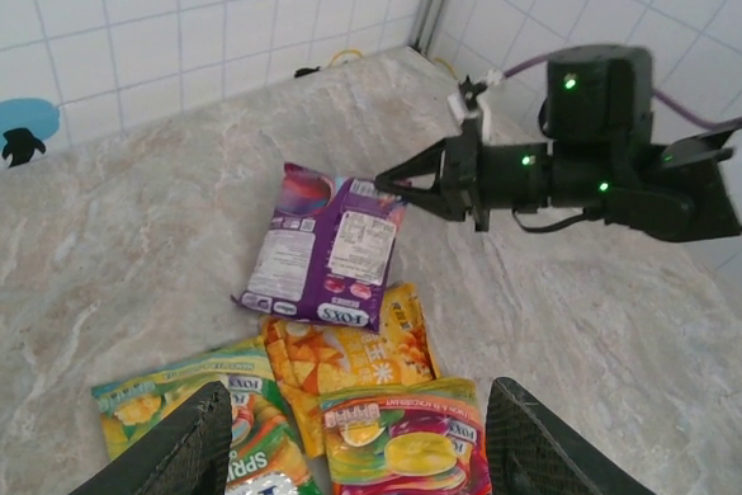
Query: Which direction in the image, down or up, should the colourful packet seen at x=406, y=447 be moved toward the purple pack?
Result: up
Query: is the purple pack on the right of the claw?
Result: nope
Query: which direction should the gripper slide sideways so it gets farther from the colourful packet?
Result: left
